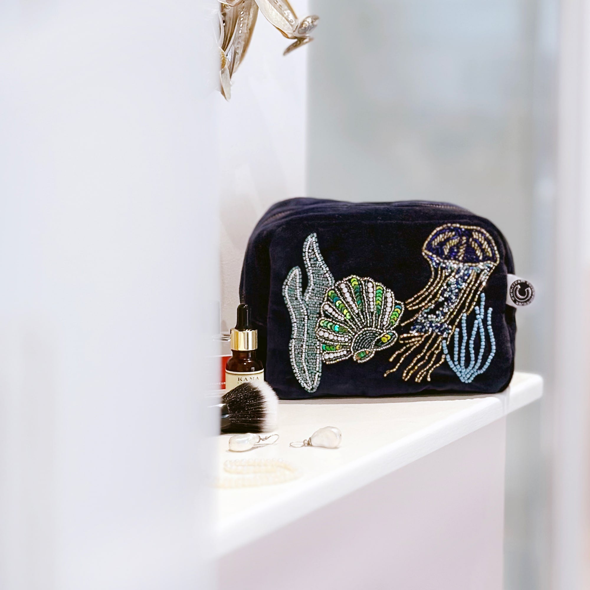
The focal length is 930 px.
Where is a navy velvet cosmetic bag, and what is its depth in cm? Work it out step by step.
Position in the image: (379, 299)
Edge pixels: (240, 283), (514, 314)
Size in the image = sqrt((514 - 240)^2 + (314 - 283)^2) = 276 px
True size: about 20.5 cm
Depth = focal length * true size / size in the image = 930 * 20.5 / 276 = 69.1 cm
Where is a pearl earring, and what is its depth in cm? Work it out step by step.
Position in the image: (322, 438)
Edge pixels: (289, 445), (341, 434)
Size in the image = sqrt((341 - 289)^2 + (445 - 434)^2) = 53 px
True size: about 3.4 cm
Depth = focal length * true size / size in the image = 930 * 3.4 / 53 = 59.7 cm
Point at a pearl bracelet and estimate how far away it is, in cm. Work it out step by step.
Position in the image: (257, 472)
Edge pixels: (217, 479), (296, 470)
Size in the image = sqrt((296 - 217)^2 + (479 - 470)^2) = 80 px
True size: about 4.8 cm
Depth = focal length * true size / size in the image = 930 * 4.8 / 80 = 55.8 cm
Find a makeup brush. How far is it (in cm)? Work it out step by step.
Position in the image: (249, 408)
Edge pixels: (221, 418), (278, 398)
Size in the image = sqrt((278 - 221)^2 + (418 - 398)^2) = 60 px
True size: about 4.0 cm
Depth = focal length * true size / size in the image = 930 * 4.0 / 60 = 62.0 cm
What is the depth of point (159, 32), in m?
0.392
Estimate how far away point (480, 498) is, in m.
0.899
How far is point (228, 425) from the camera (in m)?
0.622
